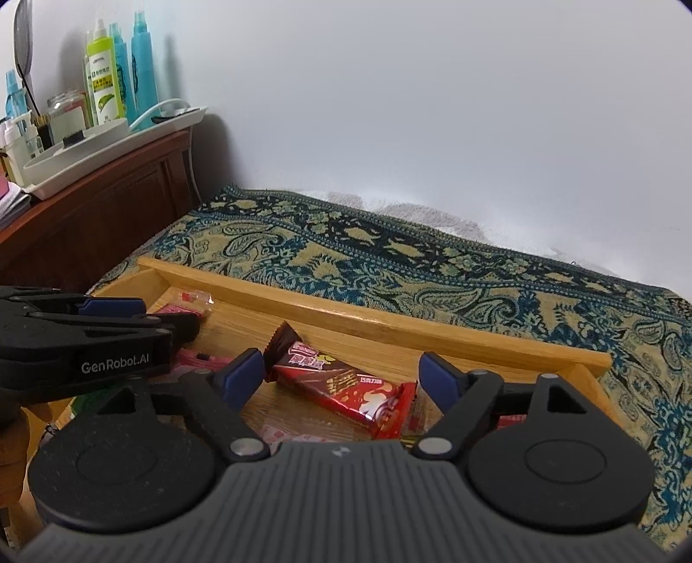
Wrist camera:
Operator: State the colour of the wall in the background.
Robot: The wall is white.
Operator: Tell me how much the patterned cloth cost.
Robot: I can't tell from the photo how much the patterned cloth cost.
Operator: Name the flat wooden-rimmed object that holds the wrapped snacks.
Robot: A wooden tray
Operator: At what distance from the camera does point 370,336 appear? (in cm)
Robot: 19.7
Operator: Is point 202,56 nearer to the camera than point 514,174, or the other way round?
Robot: point 514,174
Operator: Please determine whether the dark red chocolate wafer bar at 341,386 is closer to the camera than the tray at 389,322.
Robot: yes
